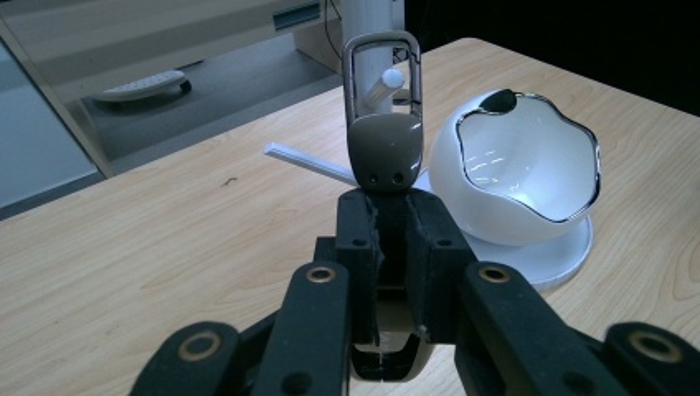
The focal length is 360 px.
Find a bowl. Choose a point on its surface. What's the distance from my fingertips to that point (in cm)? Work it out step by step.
Where the fingertips would meet: at (382, 218), depth ≈ 11.2 cm
Bowl: at (514, 162), depth ≈ 34.0 cm
Forward = object depth - fingertip depth = 34.0 - 11.2 = 22.8 cm
Right of the fingertips ≈ 14.7 cm
Down from the fingertips ≈ -4.0 cm
Straight-line distance = √(forward² + right² + down²) = √(22.8² + 14.7² + (-4.0)²) = 27.4 cm
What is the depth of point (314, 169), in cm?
18.4
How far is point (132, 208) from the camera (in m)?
0.381
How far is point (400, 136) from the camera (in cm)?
10.7
